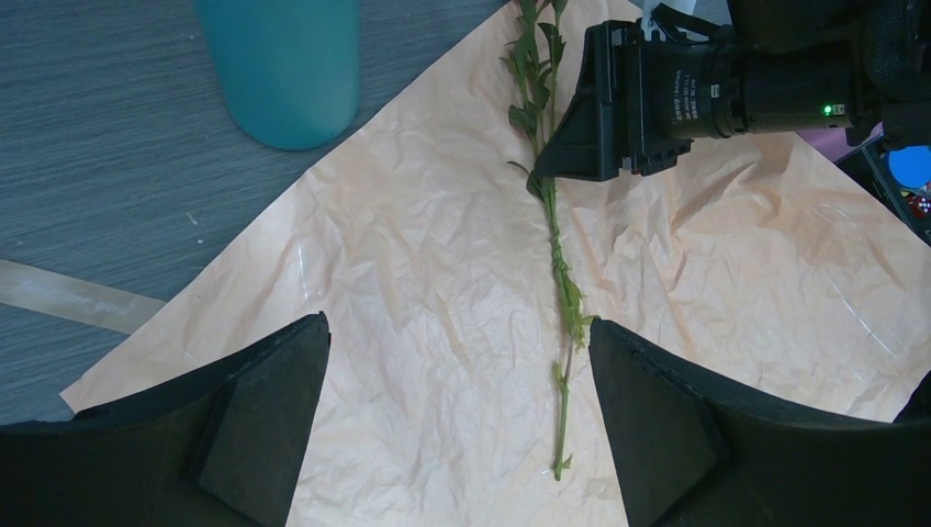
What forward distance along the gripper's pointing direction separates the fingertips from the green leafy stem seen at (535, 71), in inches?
approximately 12.5in
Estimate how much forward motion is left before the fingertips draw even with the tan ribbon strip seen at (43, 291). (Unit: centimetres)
approximately 9.7cm
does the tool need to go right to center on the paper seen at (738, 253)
yes
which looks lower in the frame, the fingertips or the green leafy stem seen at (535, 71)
the fingertips
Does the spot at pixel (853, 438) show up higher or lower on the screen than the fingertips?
lower
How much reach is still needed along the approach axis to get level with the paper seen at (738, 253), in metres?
approximately 0.206m
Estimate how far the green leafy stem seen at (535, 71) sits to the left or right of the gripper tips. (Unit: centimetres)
right 6.6cm
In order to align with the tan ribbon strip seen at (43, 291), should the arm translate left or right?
left
